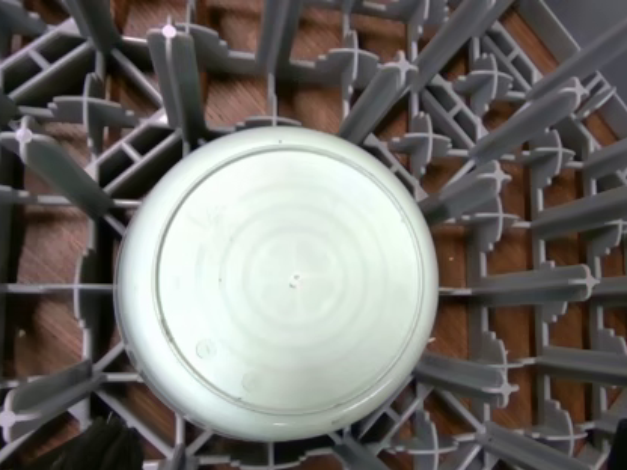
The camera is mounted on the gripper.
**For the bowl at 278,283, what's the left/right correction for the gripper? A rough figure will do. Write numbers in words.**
Three centimetres to the left.

